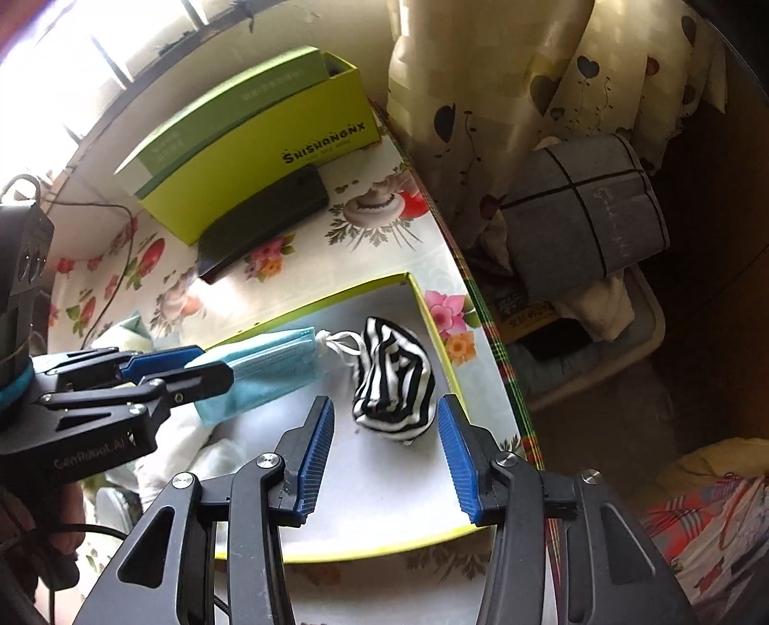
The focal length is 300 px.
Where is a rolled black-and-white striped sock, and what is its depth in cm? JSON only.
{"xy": [392, 385], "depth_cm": 15.3}
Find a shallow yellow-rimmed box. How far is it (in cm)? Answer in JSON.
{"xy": [384, 487], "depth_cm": 16.3}
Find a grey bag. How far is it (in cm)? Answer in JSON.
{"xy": [582, 221], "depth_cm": 35.9}
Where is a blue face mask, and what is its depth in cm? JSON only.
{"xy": [269, 370], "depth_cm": 16.7}
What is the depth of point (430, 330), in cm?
16.8
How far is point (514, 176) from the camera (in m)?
0.282
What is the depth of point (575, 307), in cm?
41.4
